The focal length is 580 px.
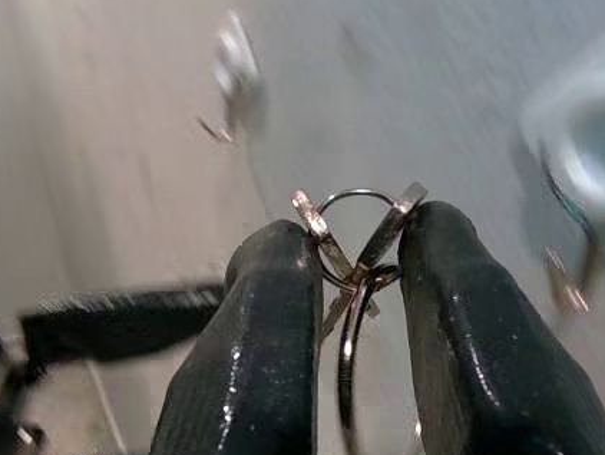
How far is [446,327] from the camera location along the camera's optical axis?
6.8 cm

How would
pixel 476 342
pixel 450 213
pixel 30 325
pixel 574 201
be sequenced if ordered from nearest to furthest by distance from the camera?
1. pixel 476 342
2. pixel 450 213
3. pixel 574 201
4. pixel 30 325

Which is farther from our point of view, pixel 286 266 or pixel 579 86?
pixel 579 86

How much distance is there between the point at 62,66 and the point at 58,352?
0.742 m

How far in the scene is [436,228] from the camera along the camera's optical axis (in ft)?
0.304

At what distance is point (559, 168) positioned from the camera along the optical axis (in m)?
0.128

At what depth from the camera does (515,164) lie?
137mm

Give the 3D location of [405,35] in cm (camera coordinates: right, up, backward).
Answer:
(3.1, 5.7, -16.9)

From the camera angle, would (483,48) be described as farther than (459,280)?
Yes

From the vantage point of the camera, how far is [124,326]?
212 millimetres

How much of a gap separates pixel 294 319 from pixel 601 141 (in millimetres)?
84

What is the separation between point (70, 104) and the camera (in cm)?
87.8

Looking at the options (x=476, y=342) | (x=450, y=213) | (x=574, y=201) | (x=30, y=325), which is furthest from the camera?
(x=30, y=325)

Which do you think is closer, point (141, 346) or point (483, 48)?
point (483, 48)

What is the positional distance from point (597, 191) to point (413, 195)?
0.040 m

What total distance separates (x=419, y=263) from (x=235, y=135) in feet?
0.760

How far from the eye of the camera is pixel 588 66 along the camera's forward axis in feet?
0.383

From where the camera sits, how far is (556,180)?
13.0 cm

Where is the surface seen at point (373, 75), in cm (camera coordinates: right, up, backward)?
(2.4, 5.0, -19.0)

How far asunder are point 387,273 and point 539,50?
63mm

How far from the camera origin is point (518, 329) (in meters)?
0.064

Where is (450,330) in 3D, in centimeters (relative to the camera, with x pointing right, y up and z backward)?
(1.7, -1.2, -6.7)

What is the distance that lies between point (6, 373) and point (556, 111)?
18.6 centimetres
